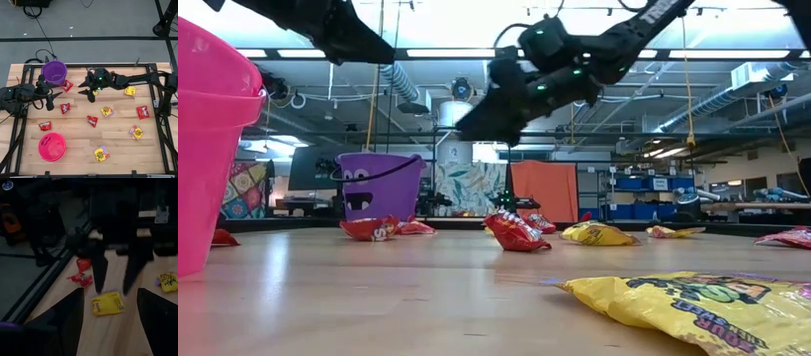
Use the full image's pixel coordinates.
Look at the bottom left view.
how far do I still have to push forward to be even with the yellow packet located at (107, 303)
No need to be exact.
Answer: 0.25 meters
